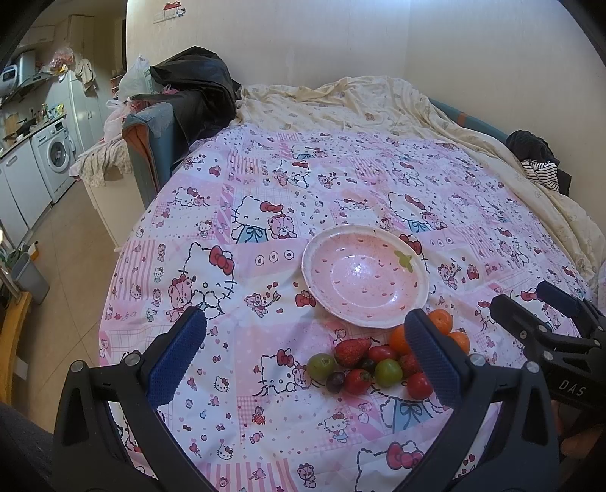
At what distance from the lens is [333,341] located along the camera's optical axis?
0.879ft

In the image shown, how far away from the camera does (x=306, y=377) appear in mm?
228

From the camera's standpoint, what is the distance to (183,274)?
299 mm

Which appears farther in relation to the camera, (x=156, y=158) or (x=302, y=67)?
(x=302, y=67)

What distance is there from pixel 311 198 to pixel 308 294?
24.0 centimetres

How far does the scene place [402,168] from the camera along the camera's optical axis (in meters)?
0.62

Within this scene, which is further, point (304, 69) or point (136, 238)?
point (304, 69)

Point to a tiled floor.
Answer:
[65,264]

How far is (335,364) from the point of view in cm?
23.3

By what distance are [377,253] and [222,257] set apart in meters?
0.26

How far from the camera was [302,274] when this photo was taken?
13.11 inches

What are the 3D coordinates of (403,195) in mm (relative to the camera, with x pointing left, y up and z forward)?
(-232, 112, 504)

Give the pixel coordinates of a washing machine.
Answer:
(55,156)

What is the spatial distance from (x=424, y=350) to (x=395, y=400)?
174 millimetres

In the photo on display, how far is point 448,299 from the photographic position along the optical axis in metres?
0.30

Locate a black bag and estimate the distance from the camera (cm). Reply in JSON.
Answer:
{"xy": [197, 86], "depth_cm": 83.8}

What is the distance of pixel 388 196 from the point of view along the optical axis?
1.675ft

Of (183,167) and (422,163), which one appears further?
(422,163)

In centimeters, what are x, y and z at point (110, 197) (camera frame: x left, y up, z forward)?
(70.5, 16.5, 61.9)

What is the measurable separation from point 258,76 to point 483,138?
136.8 cm
